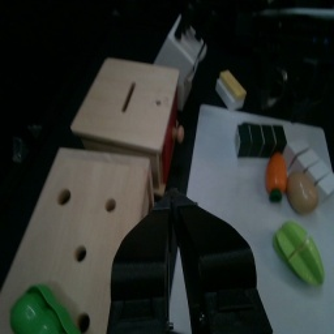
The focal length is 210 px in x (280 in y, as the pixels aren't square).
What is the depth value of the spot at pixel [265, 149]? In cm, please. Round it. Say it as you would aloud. Thirty-nine centimetres.
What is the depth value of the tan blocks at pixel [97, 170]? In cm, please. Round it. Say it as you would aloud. Twenty-five centimetres.
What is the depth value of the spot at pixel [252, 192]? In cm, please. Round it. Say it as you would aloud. Thirty-seven centimetres.
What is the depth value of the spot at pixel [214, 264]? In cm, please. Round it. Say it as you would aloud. Seven centimetres.
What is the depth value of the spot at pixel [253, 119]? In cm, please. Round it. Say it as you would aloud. Forty-six centimetres.
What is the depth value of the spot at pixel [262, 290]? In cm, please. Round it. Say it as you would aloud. Thirty centimetres.
